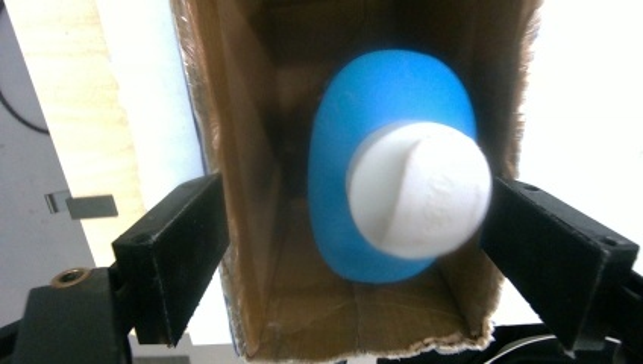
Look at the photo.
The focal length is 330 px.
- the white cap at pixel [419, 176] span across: 0.03 meters
